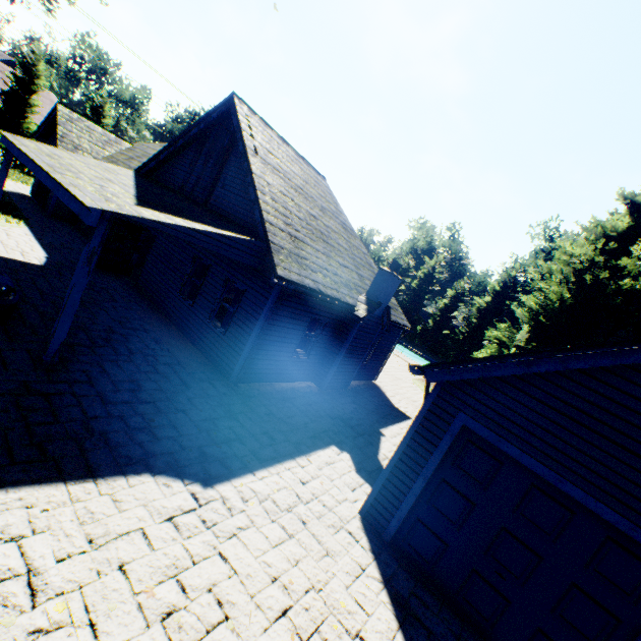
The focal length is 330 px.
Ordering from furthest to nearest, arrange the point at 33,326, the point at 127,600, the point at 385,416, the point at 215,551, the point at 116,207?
1. the point at 385,416
2. the point at 33,326
3. the point at 116,207
4. the point at 215,551
5. the point at 127,600

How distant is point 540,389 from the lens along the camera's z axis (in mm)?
5454

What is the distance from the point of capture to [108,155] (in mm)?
17963

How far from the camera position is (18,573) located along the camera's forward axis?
3.36m

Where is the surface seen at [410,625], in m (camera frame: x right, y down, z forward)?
(1.38, 4.66, 5.01)

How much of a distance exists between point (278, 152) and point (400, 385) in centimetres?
1440

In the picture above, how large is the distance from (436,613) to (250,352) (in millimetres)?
6766

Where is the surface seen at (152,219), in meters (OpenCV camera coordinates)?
(-3.33, -2.01, 6.43)

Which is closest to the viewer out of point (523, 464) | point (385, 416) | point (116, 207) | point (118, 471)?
point (118, 471)

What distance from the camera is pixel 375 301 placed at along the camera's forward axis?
1236 centimetres

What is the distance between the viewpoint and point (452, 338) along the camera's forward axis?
152 feet

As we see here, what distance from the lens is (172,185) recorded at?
41.9ft

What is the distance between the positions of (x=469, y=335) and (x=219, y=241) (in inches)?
1769

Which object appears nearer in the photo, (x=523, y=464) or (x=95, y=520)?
(x=95, y=520)

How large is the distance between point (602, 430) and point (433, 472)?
2.76 meters

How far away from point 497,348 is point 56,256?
37216 millimetres

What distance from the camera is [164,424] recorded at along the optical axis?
6.48 m

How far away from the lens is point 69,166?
8804 millimetres

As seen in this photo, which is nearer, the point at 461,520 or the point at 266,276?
the point at 461,520

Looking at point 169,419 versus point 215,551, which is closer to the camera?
point 215,551

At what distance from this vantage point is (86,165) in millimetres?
10191

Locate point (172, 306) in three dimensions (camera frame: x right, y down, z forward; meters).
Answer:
(-5.28, -0.50, 11.61)

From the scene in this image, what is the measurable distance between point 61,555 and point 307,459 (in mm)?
4905
